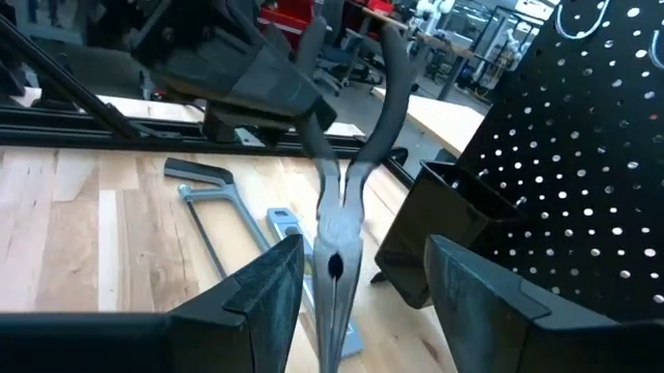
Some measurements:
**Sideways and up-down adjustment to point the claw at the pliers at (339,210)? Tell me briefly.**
You'd go 0.8 centimeters to the left and 0.3 centimeters up.

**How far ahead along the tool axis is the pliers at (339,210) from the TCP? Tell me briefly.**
2.0 centimeters along the approach axis.

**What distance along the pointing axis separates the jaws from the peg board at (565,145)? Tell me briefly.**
21.1 centimeters from the fingertips.

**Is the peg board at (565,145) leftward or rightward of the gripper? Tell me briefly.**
Right, no doubt.

